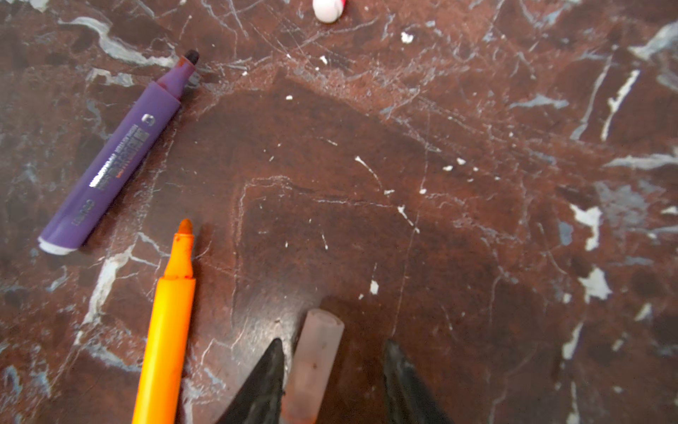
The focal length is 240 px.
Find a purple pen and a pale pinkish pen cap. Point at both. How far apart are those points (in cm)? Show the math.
Purple pen: at (64, 234), depth ≈ 12.2 cm
Pale pinkish pen cap: at (323, 327), depth ≈ 10.1 cm
Offset across the image ≈ 13.8 cm
Depth offset = 12.2 − 10.1 = 2.1 cm
Total distance = √(offset across the image² + depth offset²) = √(13.8² + 2.1²) = 14.0 cm
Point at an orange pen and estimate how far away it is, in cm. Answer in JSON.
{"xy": [170, 317], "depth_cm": 10.5}
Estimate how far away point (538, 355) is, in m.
0.09
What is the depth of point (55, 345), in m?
0.13
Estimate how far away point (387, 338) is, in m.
0.10
